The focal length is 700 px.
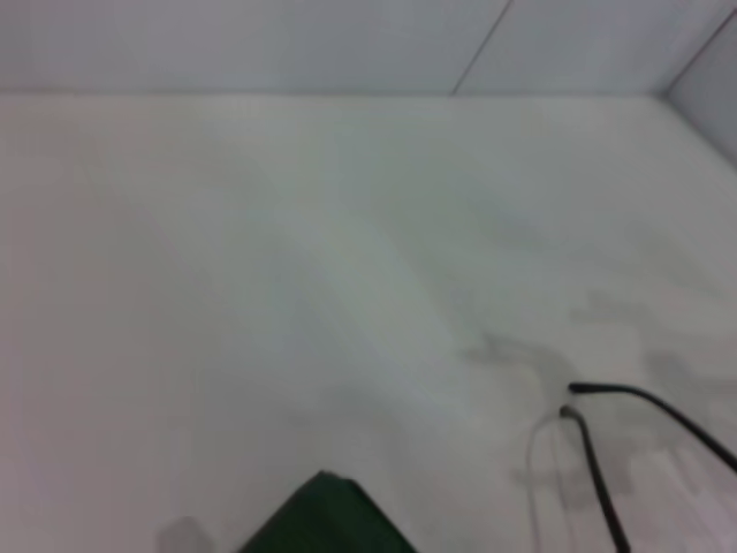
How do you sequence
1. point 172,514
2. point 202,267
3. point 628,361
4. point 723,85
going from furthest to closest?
point 723,85 > point 628,361 > point 202,267 > point 172,514

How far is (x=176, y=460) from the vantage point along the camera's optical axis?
11.27 inches

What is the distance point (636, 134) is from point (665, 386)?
33.7 centimetres

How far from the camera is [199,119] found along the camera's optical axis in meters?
0.432

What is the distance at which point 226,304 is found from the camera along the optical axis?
348 mm

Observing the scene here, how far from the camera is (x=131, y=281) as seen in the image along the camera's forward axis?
0.334 metres

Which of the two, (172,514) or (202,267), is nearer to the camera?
(172,514)

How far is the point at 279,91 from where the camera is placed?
0.471 metres

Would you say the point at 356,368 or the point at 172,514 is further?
the point at 356,368

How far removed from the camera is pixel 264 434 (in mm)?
310

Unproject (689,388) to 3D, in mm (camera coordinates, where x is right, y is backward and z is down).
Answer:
(218, -470, 73)

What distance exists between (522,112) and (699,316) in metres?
0.228

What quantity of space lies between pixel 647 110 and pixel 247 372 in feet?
2.010

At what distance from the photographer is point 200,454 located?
0.959ft

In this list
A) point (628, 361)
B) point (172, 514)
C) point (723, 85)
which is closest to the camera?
point (172, 514)

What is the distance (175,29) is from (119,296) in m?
0.162

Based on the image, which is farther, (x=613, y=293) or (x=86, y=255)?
(x=613, y=293)

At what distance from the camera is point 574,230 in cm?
53.4

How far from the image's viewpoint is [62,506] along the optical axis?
257 mm

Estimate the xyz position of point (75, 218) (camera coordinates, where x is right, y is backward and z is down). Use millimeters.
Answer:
(-138, -343, -30)

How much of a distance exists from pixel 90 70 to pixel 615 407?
1.179 feet

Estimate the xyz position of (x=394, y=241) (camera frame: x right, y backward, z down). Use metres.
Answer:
(0.021, -0.436, -0.024)

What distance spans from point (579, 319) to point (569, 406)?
0.079m
